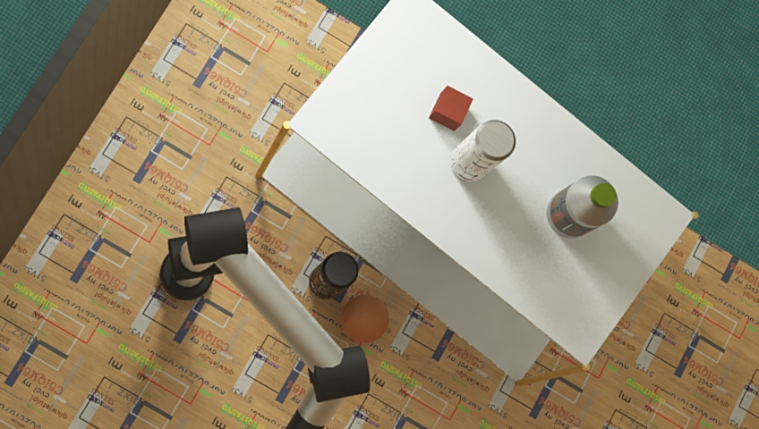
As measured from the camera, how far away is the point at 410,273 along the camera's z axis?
222.5 centimetres

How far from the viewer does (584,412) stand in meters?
2.25

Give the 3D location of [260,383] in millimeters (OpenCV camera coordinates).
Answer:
(-176, 250, 2155)

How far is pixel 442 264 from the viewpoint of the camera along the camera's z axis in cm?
223.8

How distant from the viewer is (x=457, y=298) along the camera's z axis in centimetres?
223.3

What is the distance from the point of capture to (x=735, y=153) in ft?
10.29

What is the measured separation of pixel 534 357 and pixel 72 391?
27.35 inches

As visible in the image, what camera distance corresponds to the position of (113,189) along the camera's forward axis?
7.103ft

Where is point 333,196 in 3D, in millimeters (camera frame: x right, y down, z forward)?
(-70, -28, 2224)

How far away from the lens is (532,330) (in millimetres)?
2247

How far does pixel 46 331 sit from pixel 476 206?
0.66 metres

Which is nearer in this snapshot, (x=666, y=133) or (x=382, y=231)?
(x=382, y=231)

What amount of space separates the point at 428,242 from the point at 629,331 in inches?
13.71

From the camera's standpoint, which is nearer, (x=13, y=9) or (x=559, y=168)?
(x=559, y=168)

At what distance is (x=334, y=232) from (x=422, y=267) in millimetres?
145

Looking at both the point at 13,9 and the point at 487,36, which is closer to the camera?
the point at 13,9

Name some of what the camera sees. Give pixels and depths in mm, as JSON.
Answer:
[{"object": "can", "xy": [333, 275], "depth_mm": 2069}]

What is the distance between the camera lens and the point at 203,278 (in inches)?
83.94
